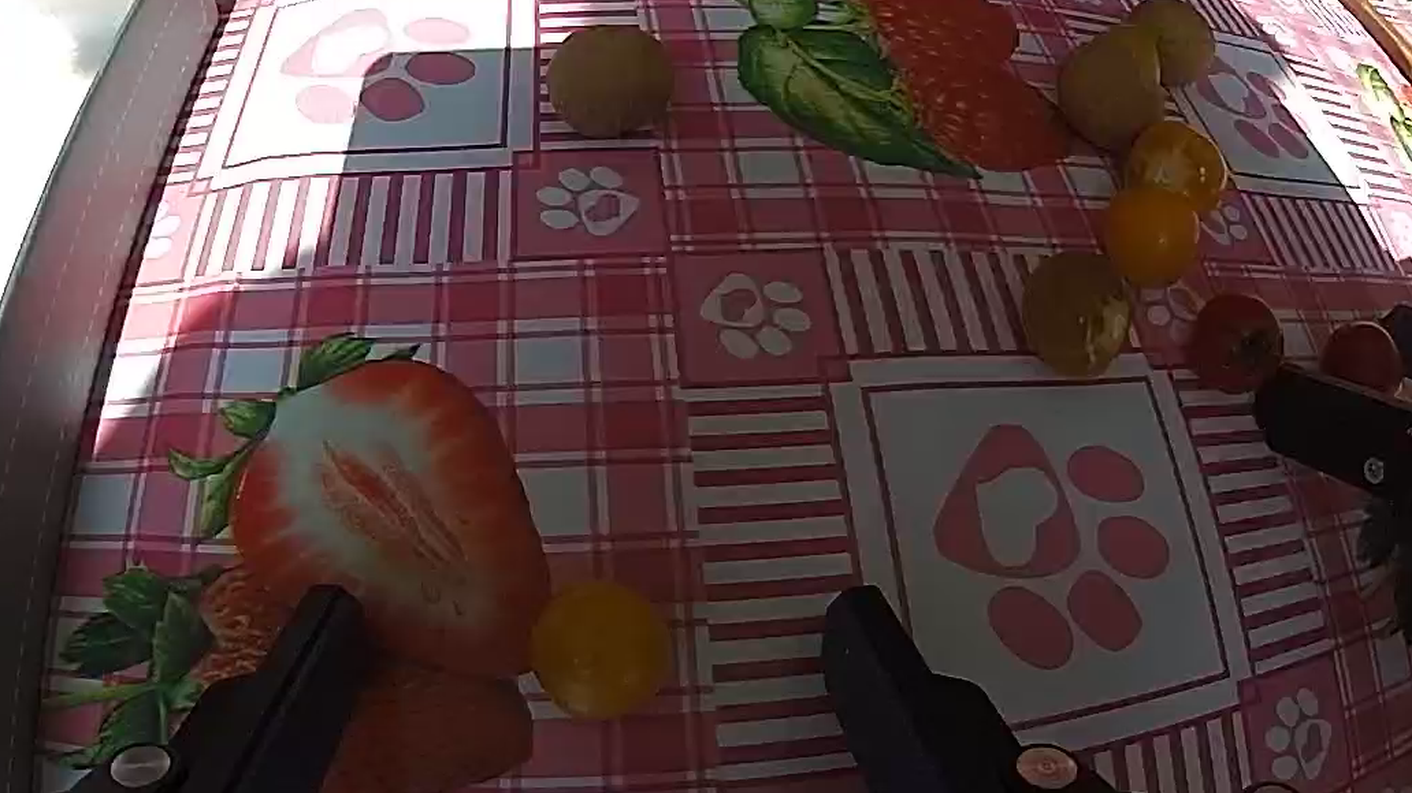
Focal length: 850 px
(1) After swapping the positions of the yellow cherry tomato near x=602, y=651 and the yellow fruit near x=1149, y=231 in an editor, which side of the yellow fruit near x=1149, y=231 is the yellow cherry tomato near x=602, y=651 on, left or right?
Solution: right
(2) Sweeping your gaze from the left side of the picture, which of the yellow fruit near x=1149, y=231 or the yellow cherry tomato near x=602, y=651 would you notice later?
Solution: the yellow fruit
